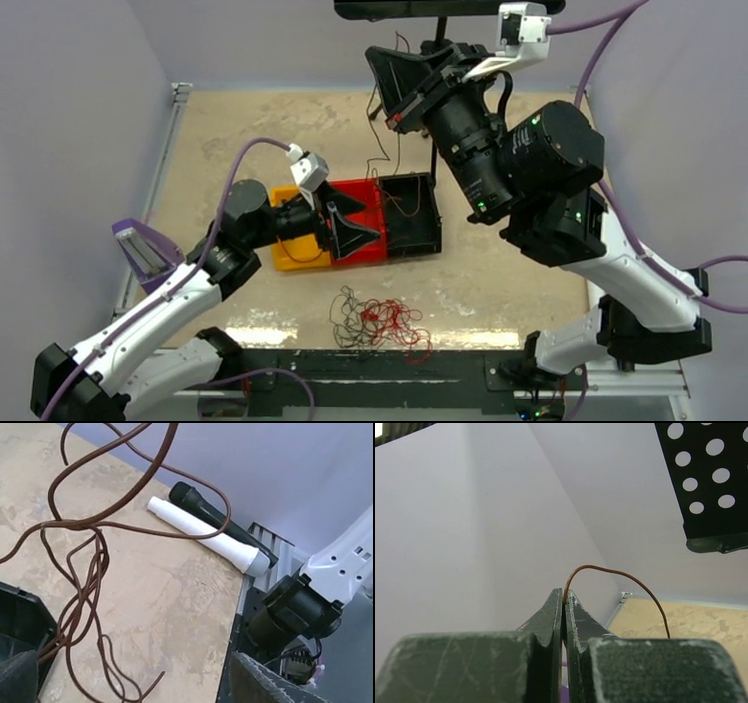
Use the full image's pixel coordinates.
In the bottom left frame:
- I'd like the distance from the camera to the point at column 224, row 528.
- about 685 mm
- Between the point at column 115, row 543 and the point at column 237, row 450, what's closest to the camera?
- the point at column 115, row 543
- Where along the depth axis is the point at column 126, row 461, counting from the camera?
- about 760 mm
- Tell me the distance from the camera to the point at column 202, row 538.
- about 661 mm
- The point at column 121, row 452 — depth?
- about 753 mm
